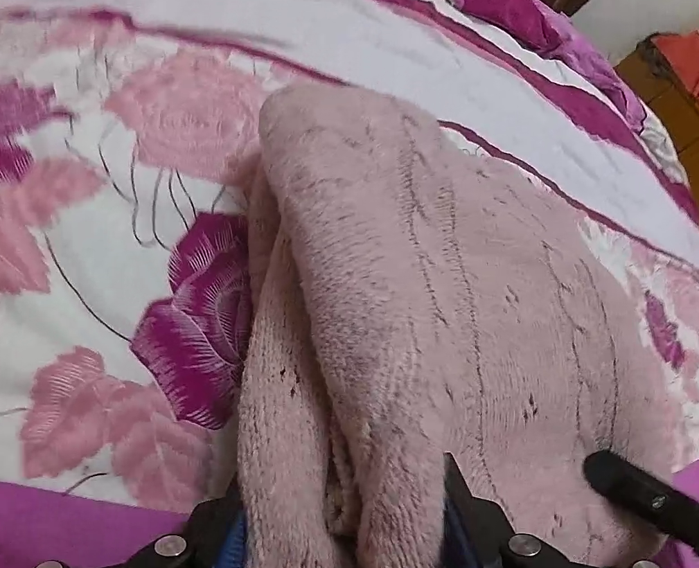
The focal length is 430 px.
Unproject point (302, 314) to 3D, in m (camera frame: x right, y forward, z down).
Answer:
(-0.014, 0.124, 0.009)

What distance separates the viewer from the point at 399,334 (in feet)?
0.360

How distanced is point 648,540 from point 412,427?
15.1cm

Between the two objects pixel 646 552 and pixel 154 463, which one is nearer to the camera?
pixel 154 463

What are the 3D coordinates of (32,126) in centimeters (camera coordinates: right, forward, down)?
(-14.2, 14.6, -7.9)

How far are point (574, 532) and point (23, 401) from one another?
201 mm

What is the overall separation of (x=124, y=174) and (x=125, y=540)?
0.435ft

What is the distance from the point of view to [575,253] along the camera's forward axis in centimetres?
20.5

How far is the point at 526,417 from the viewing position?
0.143 metres

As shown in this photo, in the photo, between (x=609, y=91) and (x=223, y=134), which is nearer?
(x=223, y=134)

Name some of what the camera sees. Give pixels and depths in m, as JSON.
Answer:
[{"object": "floral bedspread", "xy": [1, 222], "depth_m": 0.116}]

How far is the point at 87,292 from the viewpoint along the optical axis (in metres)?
0.123

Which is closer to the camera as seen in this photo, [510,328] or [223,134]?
[510,328]

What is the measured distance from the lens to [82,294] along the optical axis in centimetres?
12.2

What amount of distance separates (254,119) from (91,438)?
0.545 feet

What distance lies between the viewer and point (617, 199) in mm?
465

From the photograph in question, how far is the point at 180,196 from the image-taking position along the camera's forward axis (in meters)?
0.158

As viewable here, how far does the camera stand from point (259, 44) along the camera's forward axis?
0.817 feet
